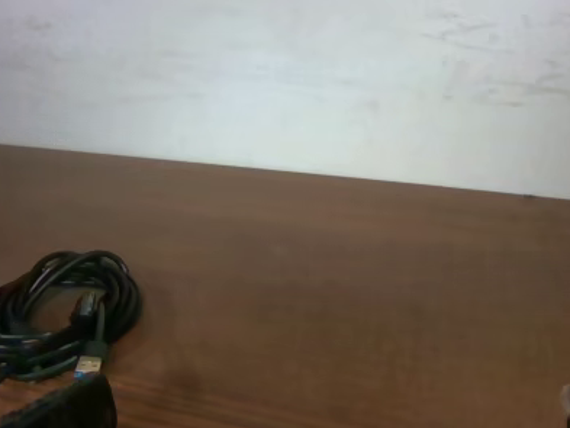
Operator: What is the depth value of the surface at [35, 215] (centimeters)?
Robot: It's roughly 56.5 centimeters from the lens.
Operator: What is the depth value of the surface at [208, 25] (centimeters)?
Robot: It's roughly 60.8 centimeters from the lens.
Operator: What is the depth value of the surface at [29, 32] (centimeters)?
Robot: It's roughly 68.8 centimeters from the lens.
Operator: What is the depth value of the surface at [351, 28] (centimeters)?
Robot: It's roughly 55.6 centimeters from the lens.
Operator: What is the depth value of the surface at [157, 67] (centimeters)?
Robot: It's roughly 65.4 centimeters from the lens.
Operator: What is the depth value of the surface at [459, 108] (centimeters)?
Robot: It's roughly 55.7 centimeters from the lens.
